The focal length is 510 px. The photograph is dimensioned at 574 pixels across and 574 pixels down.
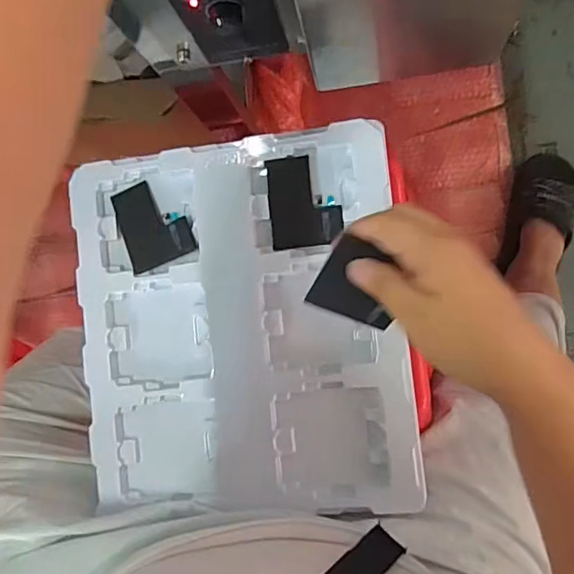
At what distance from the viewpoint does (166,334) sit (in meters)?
0.454

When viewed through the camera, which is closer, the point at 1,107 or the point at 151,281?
the point at 1,107

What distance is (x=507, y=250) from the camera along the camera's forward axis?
2.891ft

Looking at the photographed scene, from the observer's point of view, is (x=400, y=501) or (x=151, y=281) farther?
(x=151, y=281)

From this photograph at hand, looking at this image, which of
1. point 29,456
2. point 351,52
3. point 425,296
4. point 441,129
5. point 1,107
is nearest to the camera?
point 1,107

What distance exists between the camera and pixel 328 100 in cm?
92.0

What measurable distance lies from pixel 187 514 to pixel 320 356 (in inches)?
6.77

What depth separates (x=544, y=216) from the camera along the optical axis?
824 mm

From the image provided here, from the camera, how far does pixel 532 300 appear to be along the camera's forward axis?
2.259 feet

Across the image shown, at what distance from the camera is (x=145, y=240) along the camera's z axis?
45.4 centimetres

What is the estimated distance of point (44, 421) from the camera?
1.722 ft

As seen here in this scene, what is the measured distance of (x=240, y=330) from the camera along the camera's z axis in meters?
0.431

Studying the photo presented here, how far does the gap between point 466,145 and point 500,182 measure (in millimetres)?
89

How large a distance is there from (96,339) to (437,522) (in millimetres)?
322

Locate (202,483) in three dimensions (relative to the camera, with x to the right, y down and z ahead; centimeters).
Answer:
(-7.4, 17.2, 44.7)

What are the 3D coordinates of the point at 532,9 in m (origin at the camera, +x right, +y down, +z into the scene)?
(0.435, -0.490, 0.906)

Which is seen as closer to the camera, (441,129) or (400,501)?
(400,501)

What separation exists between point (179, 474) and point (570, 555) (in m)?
0.306

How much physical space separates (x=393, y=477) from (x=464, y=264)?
0.218 metres

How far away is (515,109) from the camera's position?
2.972ft

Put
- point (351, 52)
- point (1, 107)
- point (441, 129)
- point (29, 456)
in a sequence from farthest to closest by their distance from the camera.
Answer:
point (441, 129), point (29, 456), point (351, 52), point (1, 107)

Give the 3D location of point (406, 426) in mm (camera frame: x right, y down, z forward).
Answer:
(94, 111, 406)

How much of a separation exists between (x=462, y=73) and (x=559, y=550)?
821mm
